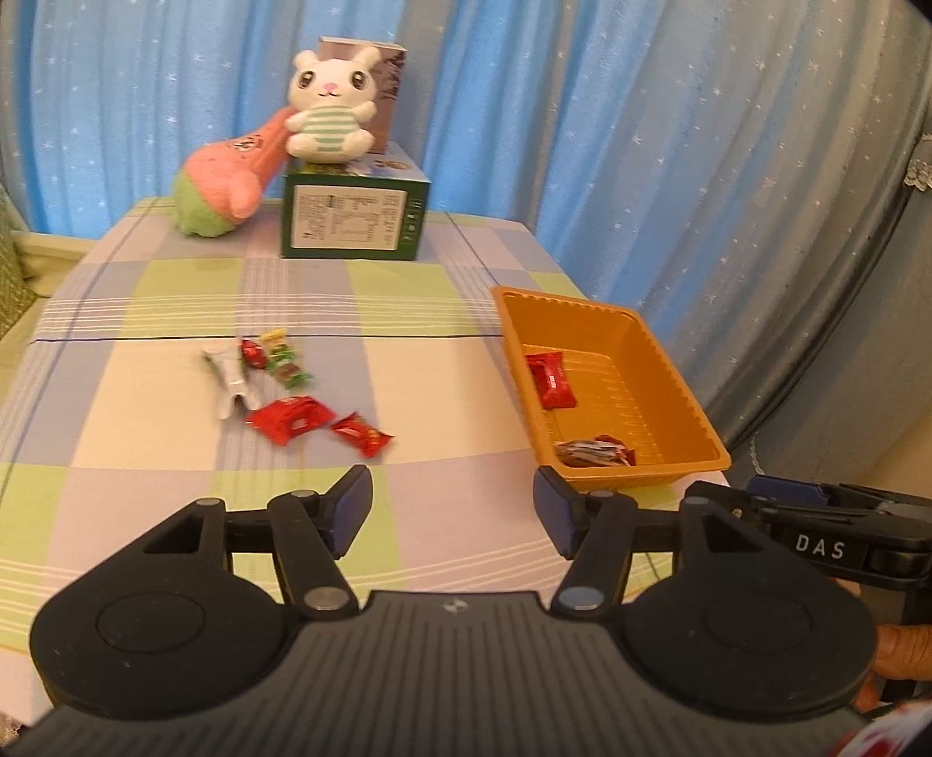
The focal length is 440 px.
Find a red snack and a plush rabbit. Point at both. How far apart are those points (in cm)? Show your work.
Red snack: pixel (354, 430), depth ≈ 37.1 cm
Plush rabbit: pixel (331, 95), depth ≈ 48.5 cm
Difference in the image plane ≈ 42.6 cm
Depth difference = 48.5 - 37.1 = 11.4 cm
Straight-line distance = sqrt(difference in the image plane^2 + depth difference^2) = sqrt(42.6^2 + 11.4^2) = 44.1 cm
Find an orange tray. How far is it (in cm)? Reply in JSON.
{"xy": [629, 390], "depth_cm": 52.7}
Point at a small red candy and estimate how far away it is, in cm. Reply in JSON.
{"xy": [286, 418], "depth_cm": 34.9}
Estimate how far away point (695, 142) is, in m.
0.791
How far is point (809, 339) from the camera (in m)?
1.005
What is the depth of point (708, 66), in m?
0.653
